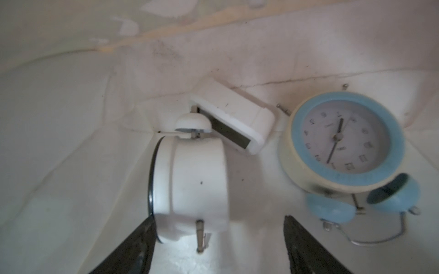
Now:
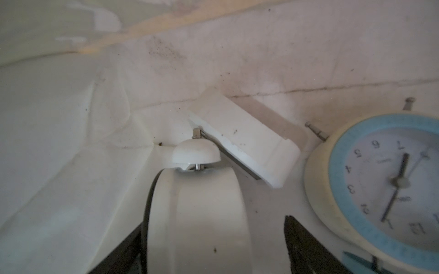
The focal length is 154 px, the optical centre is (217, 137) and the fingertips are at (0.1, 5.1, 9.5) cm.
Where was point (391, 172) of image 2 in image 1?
[333, 132]
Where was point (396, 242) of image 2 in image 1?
[334, 173]
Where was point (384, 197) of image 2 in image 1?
[329, 148]
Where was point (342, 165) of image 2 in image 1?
[301, 129]
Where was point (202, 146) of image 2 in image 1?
[198, 117]
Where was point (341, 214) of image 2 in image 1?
[300, 160]
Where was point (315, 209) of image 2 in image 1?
[287, 171]
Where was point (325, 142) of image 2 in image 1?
[290, 116]
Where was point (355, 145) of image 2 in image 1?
[310, 115]
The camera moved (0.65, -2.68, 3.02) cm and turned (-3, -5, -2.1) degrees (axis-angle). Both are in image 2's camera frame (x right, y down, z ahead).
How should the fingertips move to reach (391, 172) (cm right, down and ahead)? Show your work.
Match in image 1: (333, 132)
Lens distortion: small
Corrected for the turn = (333, 132) rotated by (3, 5, 2.1) degrees = (356, 128)
Disparity in y = 128 − 172 = -44 px
Pixels from centre = 128 − 137 = -9 px
Depth = (focal length × move down − pixels from centre × move ahead) / disparity = (154 × (-2.68) − (-9) × 3.02) / (-44) = (-412.72 − (-27.18)) / (-44) = -385.54 / (-44) = 8.8 cm
Right of the camera = (x − centre x) × depth / focal length = (391 − 217) × 8.8 / 154 = 9.9 cm
Down from the camera = (y − centre y) × depth / focal length = (172 − 137) × 8.8 / 154 = 2.0 cm
From the fingertips = (right, down, depth) − fingertips = (9.9, 2.0, 8.8) − (0.1, 5.1, 9.5) = (9.8, -3.1, -0.7) cm
Between the fingers? no
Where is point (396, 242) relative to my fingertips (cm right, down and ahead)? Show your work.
Match in image 1: (334, 173)
Lens distortion: small
Corrected for the turn = (334, 173) rotated by (3, 5, 2.1) degrees = (354, 172)
Disparity in y = 172 − 242 = -70 px
Pixels from centre = 172 − 137 = 35 px
Depth = (focal length × move down − pixels from centre × move ahead) / disparity = (154 × (-2.68) − 35 × 3.02) / (-70) = (-412.72 − 105.7) / (-70) = -518.42 / (-70) = 7.4 cm
Right of the camera ≈ 8.6 cm
Down from the camera ≈ 4.8 cm
From the fingertips = (right, down, depth) − fingertips = (8.6, 4.8, 7.4) − (0.1, 5.1, 9.5) = (8.5, -0.3, -2.1) cm
Between the fingers? no
